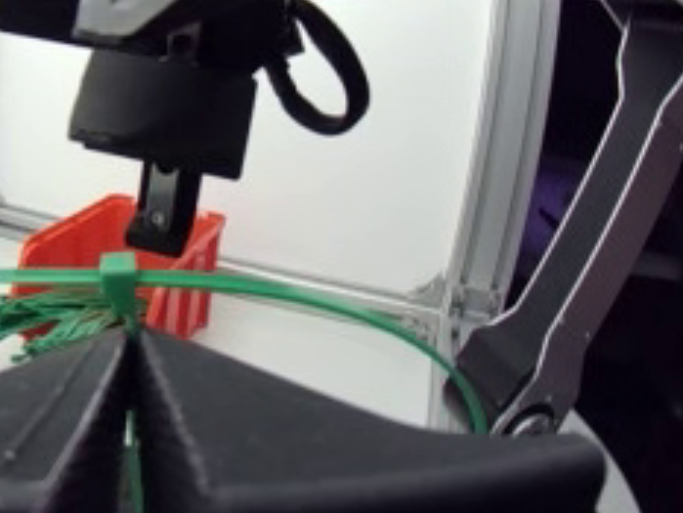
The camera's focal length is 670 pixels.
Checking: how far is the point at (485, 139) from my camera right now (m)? Approx. 0.735 m
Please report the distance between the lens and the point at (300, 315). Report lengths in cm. Approx. 82.6 cm
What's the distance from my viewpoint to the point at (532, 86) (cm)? Approx. 71.2 cm
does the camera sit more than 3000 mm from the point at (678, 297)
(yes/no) No
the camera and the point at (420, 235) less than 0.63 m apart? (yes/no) No
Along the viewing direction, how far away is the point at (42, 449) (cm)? Approx. 5.0 cm
